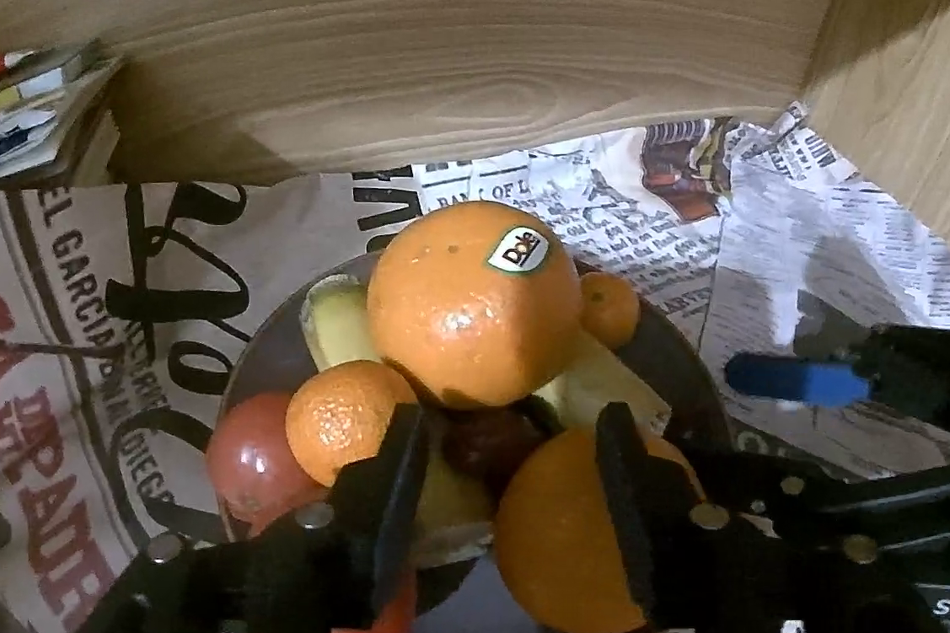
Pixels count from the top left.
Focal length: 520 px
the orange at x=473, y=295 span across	6 centimetres.
